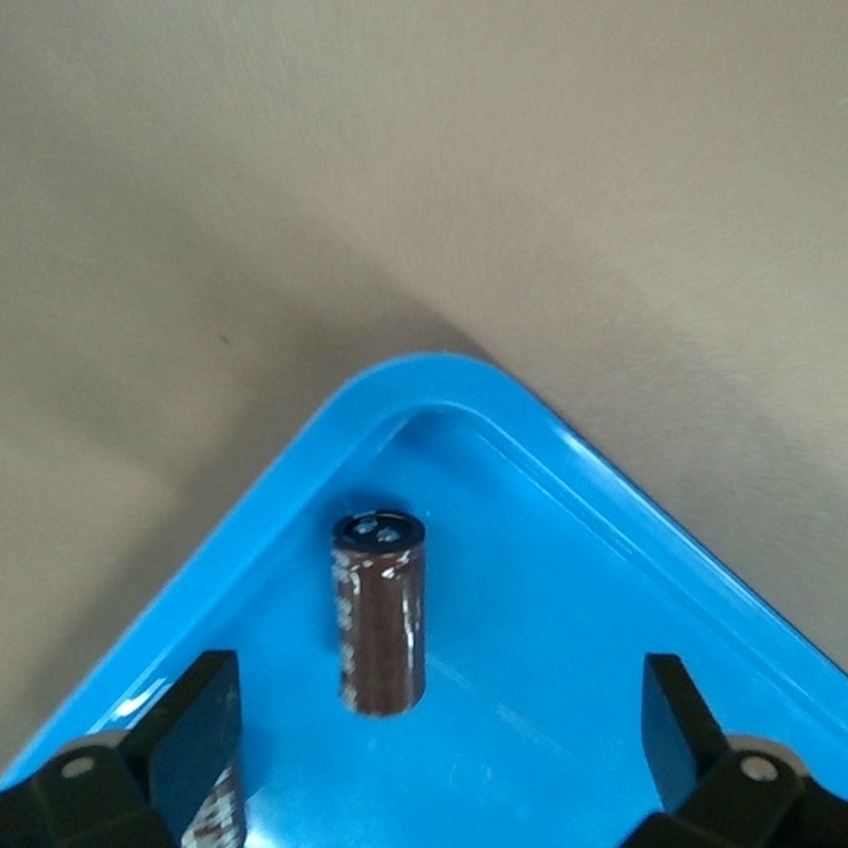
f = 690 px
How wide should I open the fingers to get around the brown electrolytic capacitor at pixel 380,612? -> 0.027m, roughly.
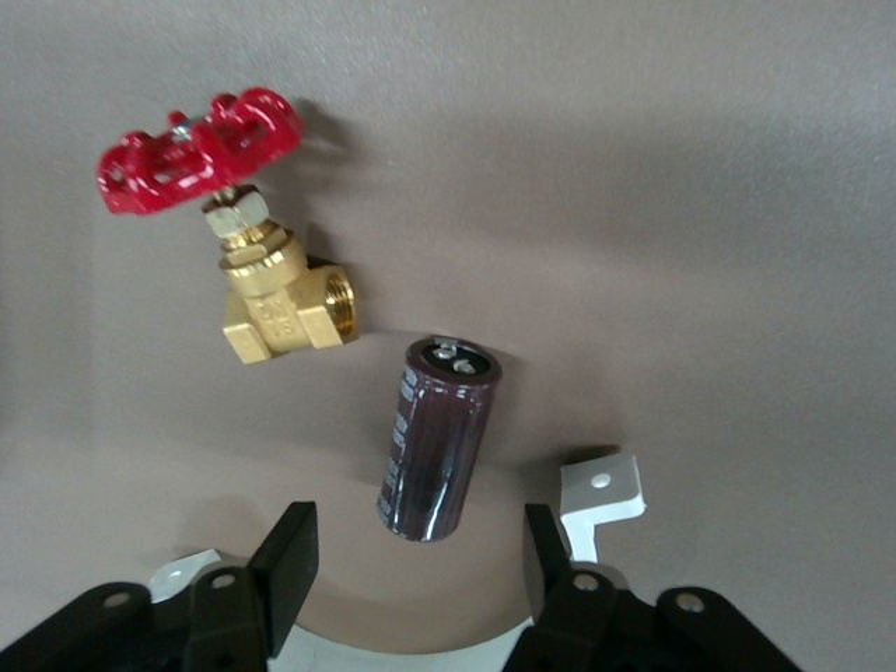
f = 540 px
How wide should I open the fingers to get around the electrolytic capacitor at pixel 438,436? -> 0.027m, roughly.
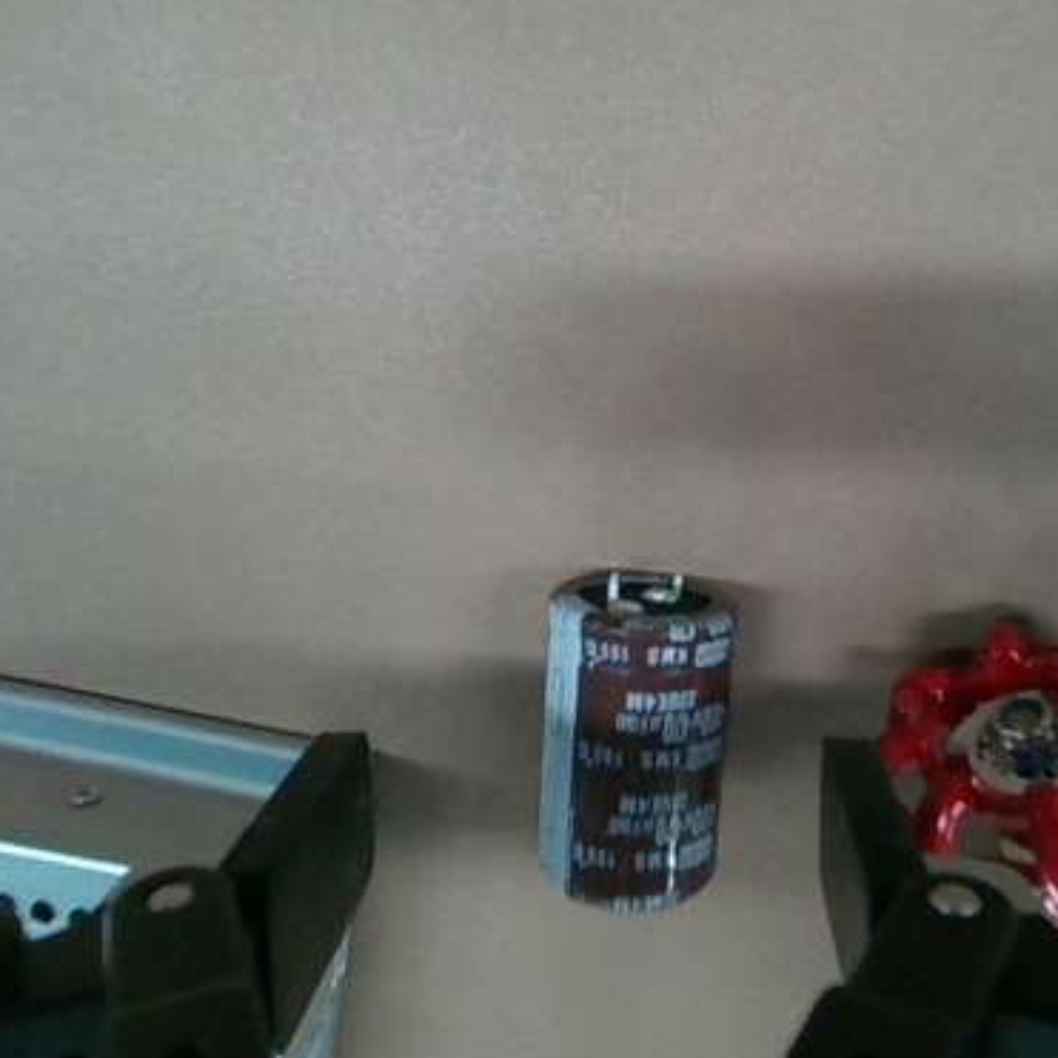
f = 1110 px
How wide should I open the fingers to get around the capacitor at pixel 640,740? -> 0.028m, roughly.
